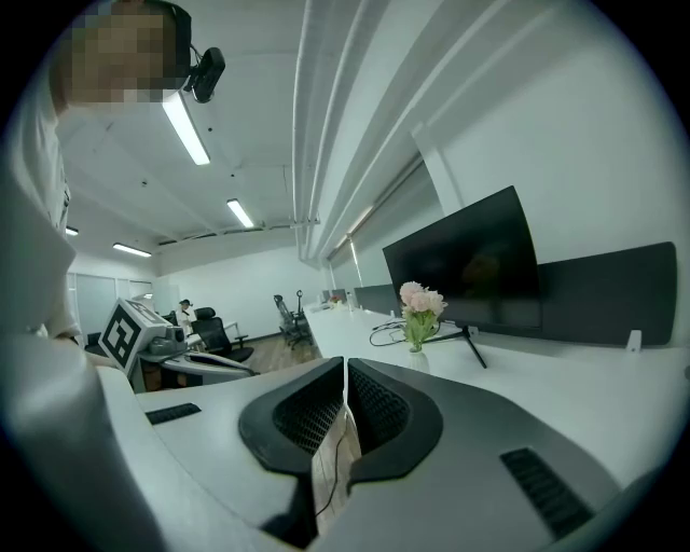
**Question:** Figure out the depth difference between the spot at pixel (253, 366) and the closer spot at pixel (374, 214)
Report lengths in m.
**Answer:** by 0.64 m

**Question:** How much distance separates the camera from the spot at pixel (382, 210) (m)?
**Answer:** About 1.43 m from the camera.

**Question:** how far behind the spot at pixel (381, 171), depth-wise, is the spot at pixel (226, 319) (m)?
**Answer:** That's about 2.20 m.

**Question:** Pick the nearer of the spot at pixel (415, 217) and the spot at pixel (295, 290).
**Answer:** The spot at pixel (415, 217) is nearer the lens.

